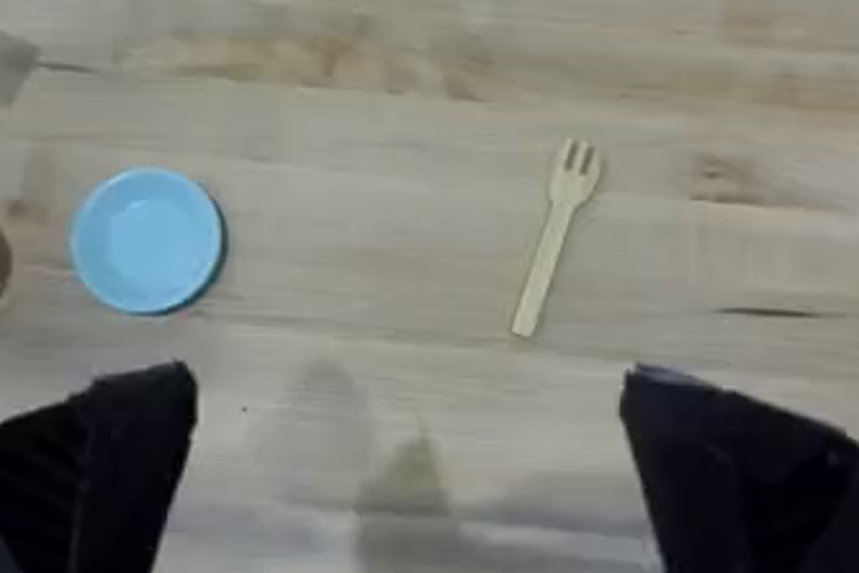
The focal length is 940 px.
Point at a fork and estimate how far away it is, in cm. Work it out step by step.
Location: (551, 237)
Edges: (534, 332), (584, 141)
Apparent span = √((584 - 534)² + (332 - 141)²) = 197 px
True span ≈ 10.8 cm
Depth = focal length × true span / apparent span = 940 × 10.8 / 197 = 51.5 cm
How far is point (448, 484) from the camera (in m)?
0.48
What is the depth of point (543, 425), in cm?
48.1
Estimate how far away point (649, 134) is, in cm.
50.9
